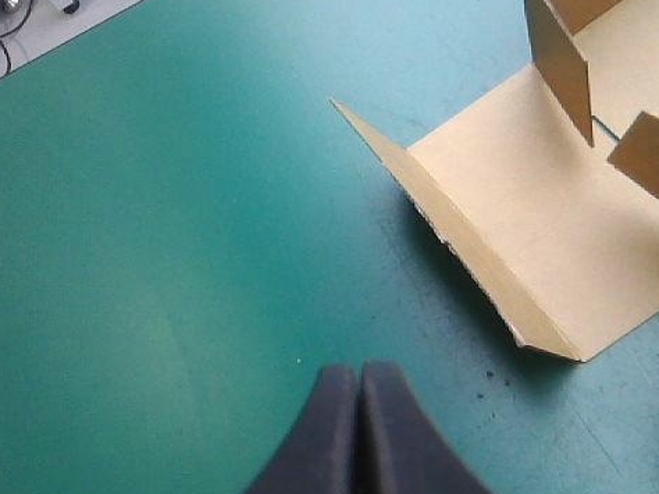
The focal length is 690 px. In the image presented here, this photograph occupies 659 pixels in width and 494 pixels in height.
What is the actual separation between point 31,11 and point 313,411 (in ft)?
6.620

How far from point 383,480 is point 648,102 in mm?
401

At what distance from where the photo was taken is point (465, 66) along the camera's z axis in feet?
1.559

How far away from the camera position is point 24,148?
59.8cm

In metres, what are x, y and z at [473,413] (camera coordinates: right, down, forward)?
(0.081, 0.094, 0.387)

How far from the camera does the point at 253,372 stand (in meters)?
0.443

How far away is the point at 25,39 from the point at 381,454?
1.974 meters

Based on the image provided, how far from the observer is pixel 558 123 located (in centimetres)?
43.3

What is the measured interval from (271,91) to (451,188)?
0.171 metres

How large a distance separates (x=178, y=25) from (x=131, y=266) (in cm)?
22.0

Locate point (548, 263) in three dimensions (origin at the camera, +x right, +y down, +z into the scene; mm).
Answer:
(129, 10, 402)

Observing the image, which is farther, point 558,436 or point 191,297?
point 191,297

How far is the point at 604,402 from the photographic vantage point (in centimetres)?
36.6

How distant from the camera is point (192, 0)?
0.598m

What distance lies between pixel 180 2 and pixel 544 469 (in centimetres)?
47.5

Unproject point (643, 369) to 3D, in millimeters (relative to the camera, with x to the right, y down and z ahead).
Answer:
(167, 65, 366)

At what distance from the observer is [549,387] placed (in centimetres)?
37.8

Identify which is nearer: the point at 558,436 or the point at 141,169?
the point at 558,436

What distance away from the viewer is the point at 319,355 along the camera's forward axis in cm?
43.2

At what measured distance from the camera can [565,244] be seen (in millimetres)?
403
